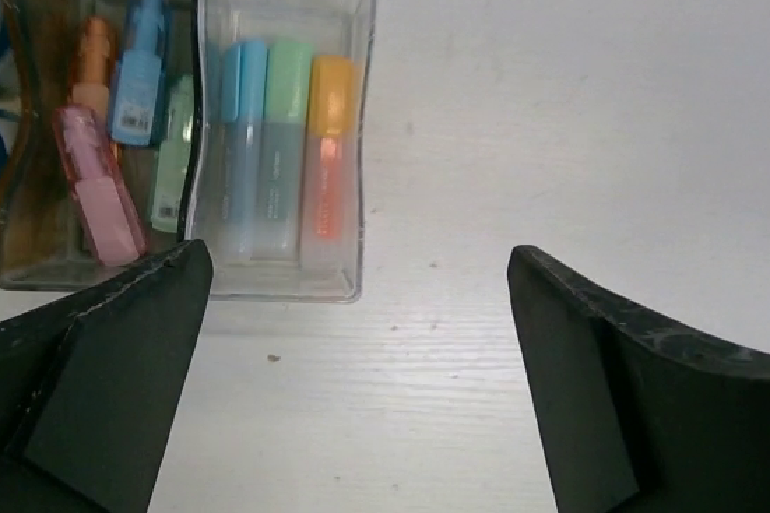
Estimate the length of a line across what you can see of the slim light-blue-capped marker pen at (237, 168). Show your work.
Physical span: about 11.9 cm
Edges: (231, 259), (246, 41)
Span in the image = sqrt((246 - 231)^2 + (259 - 41)^2) = 219 px
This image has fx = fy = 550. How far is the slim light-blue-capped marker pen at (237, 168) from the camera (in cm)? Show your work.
Distance = focal length * physical span / span in the image = 550 * 11.9 / 219 = 29.9 cm
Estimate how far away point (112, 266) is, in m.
0.280
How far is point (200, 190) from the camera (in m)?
0.299
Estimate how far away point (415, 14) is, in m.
0.323
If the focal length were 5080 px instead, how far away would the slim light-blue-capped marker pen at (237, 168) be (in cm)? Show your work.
Distance = focal length * physical span / span in the image = 5080 * 11.9 / 219 = 276.0 cm
